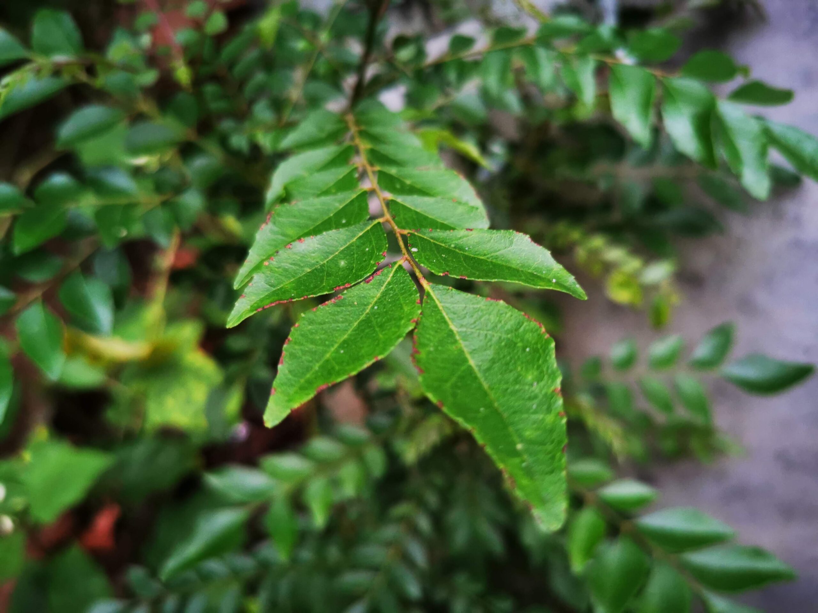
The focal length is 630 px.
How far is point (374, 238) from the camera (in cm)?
10.8
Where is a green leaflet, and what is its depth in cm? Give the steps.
Location: (499, 390)
Opposite edges: (433, 284), (563, 520)
Apparent size = sqrt((563 - 433)^2 + (520 - 284)^2) = 269 px
Real size ≈ 4.1 cm
Depth = focal length * real size / apparent size = 630 * 4.1 / 269 = 9.6 cm
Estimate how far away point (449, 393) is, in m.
0.096
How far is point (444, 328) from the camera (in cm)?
10.0
